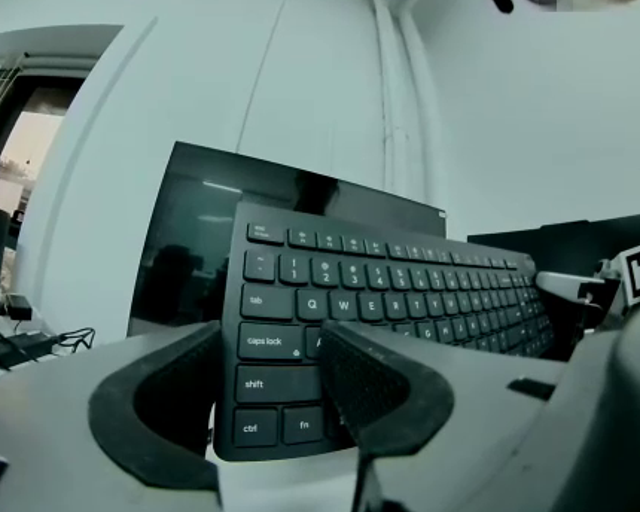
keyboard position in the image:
(387, 286)
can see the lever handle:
Nope
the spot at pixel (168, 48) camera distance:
45.4 centimetres
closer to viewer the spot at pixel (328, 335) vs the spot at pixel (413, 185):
The spot at pixel (328, 335)
